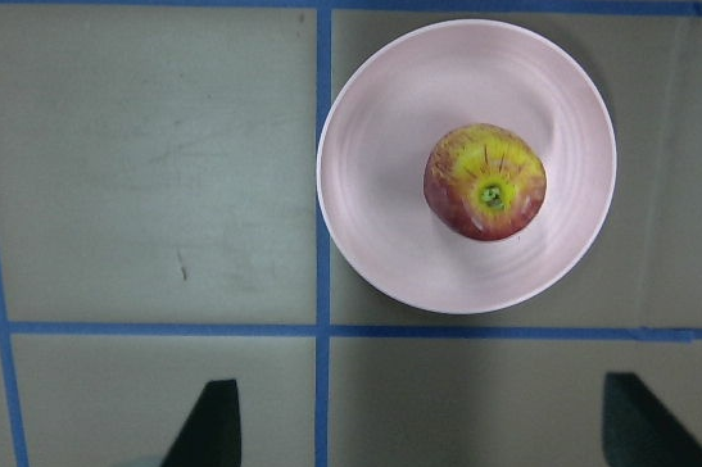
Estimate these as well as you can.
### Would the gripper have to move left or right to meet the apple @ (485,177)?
Right

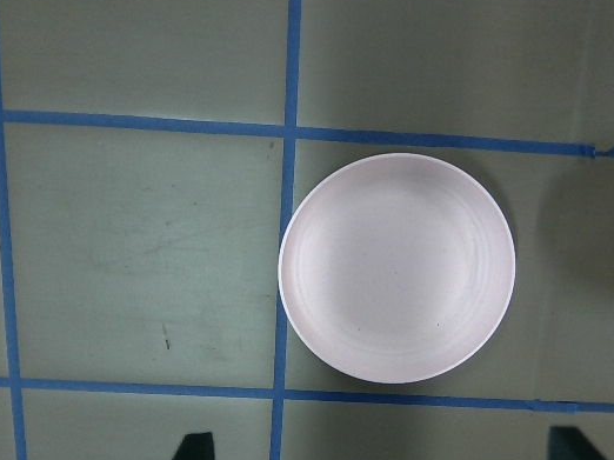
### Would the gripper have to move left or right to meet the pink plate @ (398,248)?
Right

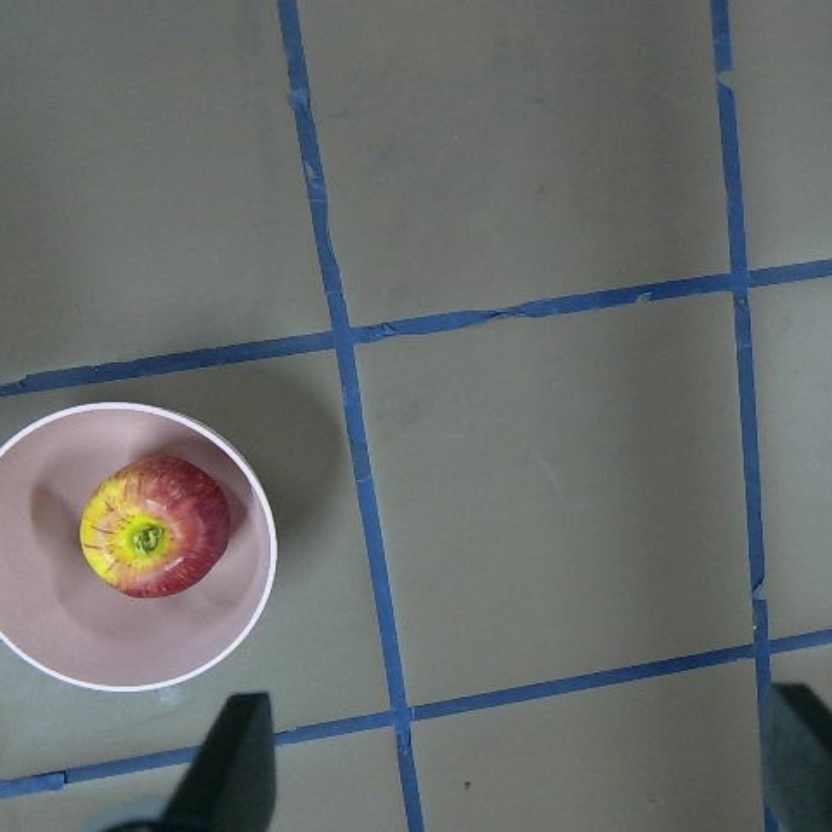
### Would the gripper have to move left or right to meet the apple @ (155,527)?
Left

